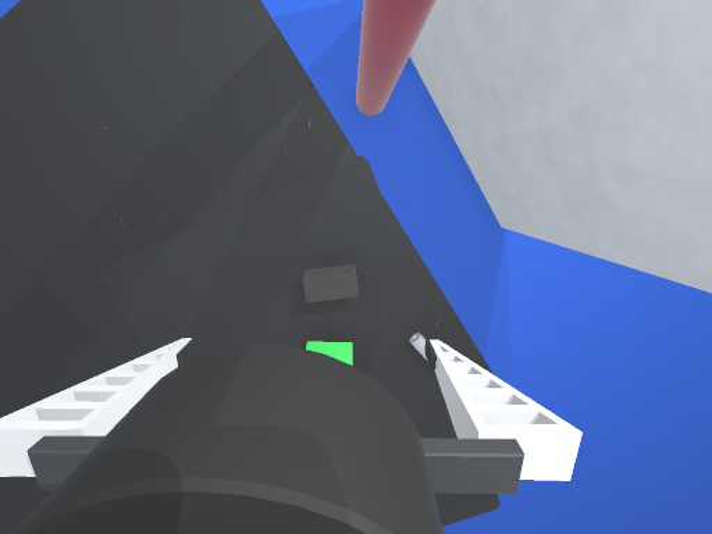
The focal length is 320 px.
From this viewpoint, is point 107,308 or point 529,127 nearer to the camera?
point 107,308

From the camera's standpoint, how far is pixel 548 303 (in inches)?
43.71

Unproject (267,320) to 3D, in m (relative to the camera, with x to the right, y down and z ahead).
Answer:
(-0.121, 0.073, 0.436)

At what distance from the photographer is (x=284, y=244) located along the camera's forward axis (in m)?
0.408

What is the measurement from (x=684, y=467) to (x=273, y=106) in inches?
79.46

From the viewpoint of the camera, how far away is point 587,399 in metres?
1.219

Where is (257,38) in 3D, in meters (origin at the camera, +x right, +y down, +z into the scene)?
(-0.108, -0.251, 0.349)

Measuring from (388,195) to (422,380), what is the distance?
2.175 feet

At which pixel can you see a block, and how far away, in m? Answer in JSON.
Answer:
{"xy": [330, 282], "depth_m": 0.386}

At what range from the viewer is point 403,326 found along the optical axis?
0.442 m

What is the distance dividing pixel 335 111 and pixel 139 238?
27.93 inches

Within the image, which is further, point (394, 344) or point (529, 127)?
point (529, 127)

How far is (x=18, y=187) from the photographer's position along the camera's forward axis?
1.262ft

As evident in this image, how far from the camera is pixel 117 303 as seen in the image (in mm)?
425

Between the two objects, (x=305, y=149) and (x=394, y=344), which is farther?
(x=394, y=344)

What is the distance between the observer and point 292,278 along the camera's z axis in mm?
421

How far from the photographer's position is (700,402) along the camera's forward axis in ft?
4.046

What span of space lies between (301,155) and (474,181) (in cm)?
76.5
